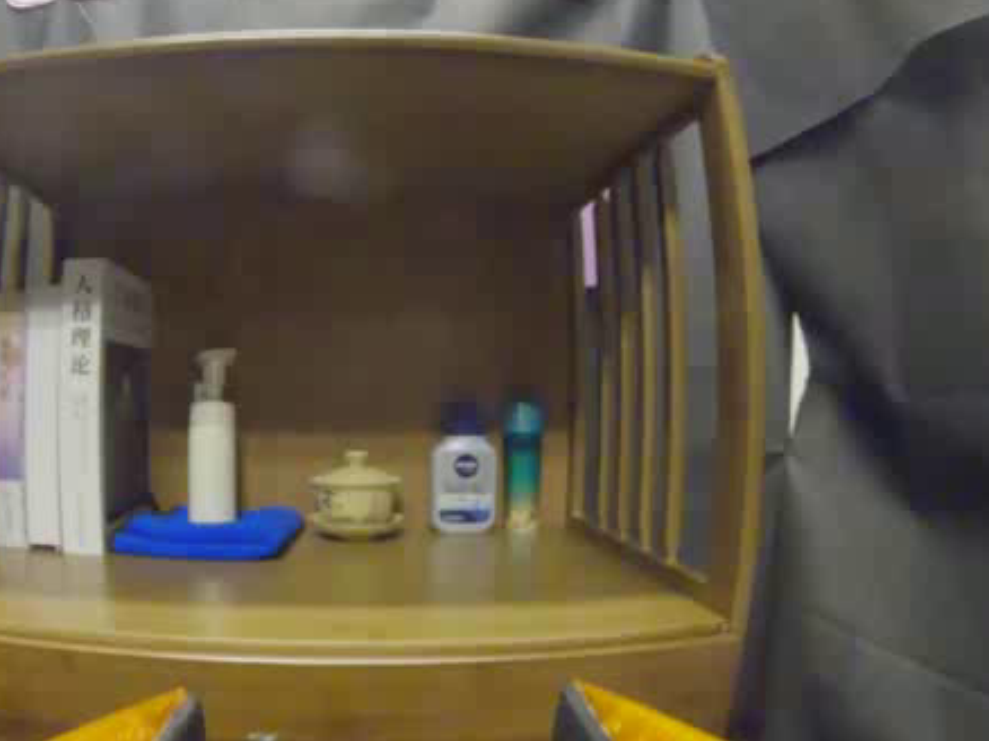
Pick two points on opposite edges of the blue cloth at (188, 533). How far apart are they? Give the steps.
Actual size: about 15.5 cm
Edges: (114, 533), (299, 533)
Size in the image = 299 - 114 = 185 px
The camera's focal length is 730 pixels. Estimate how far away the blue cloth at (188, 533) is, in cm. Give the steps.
Depth = focal length * actual size / size in the image = 730 * 15.5 / 185 = 61.2 cm
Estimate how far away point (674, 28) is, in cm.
105.0
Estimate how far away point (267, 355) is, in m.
0.71
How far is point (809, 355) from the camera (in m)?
0.97
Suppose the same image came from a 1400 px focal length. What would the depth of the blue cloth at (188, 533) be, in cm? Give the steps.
Depth = focal length * actual size / size in the image = 1400 * 15.5 / 185 = 117.3 cm
